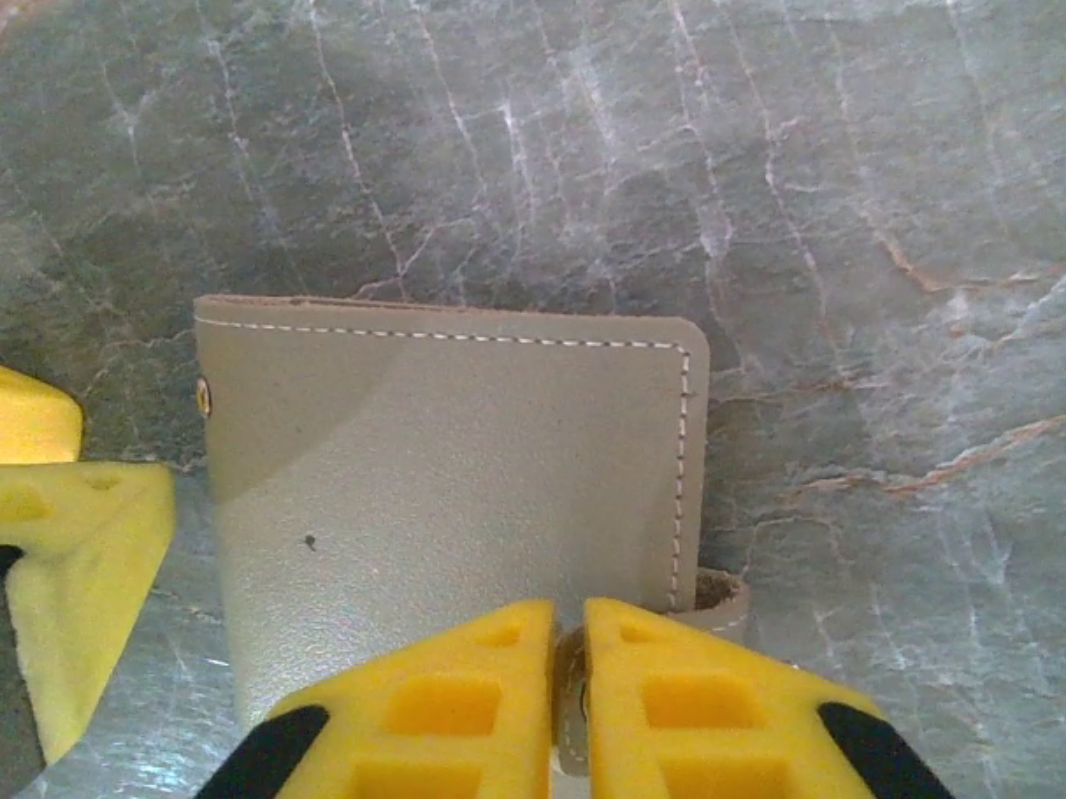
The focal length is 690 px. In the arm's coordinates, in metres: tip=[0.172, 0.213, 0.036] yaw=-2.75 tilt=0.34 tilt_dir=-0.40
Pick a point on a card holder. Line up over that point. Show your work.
Card holder: pixel (457, 466)
Spot straight below the gripper: (605, 550)
Error right in the picture ≈ -0.018 m
Error up in the picture ≈ 0.022 m
Picture right, in the arm's axes = (cos(yaw), sin(yaw)) = (cos(-2.75), sin(-2.75)) = (-0.924, -0.382)
Picture up, in the arm's axes = (-sin(yaw), cos(yaw)) = (0.382, -0.924)
Move = error right × picture right + error up × picture up = -0.018 × (-0.924, -0.382) + 0.022 × (0.382, -0.924) = (0.025, -0.013) m
Goal = tip + move = (0.172, 0.213) + (0.025, -0.013) = (0.197, 0.200) m
Distance to move = √(0.025² + (-0.013)²) = 0.028 m
Lined up before the move (within 0.02 m)? 0.028 ≥ 0.02, so no
